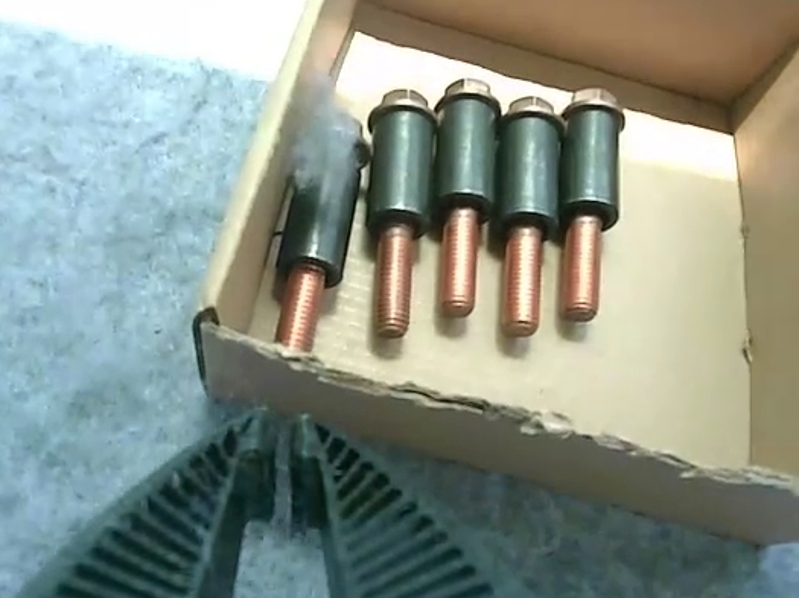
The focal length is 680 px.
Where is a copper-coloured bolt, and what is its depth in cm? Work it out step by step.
Pixel: (457, 262)
Opposite edges: (454, 317), (464, 208)
Apparent size = √((464 − 454)² + (317 − 208)²) = 109 px
Real size ≈ 3.1 cm
Distance = focal length × real size / apparent size = 680 × 3.1 / 109 = 19.3 cm
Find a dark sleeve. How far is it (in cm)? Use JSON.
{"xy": [469, 148], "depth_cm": 19.5}
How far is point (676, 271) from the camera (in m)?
0.209
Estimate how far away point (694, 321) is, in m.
0.202
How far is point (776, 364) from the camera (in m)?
0.188
